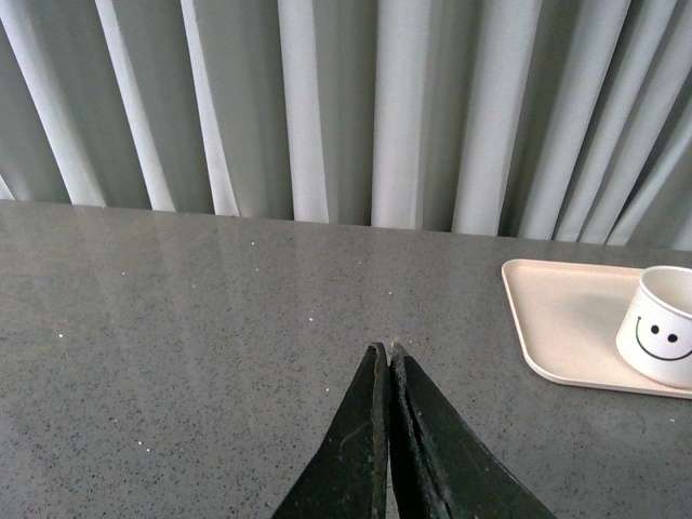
**Question:** Which sits closer to the camera, point (413, 277) or point (207, 500), in this frame?
a: point (413, 277)
b: point (207, 500)
**Answer:** b

**Question:** Which sits closer to the camera, point (93, 52) or point (464, 331), in this frame?
a: point (93, 52)
b: point (464, 331)
**Answer:** b

**Question:** distance camera point (237, 297)
a: 131 mm
b: 534 mm
c: 265 mm
**Answer:** b

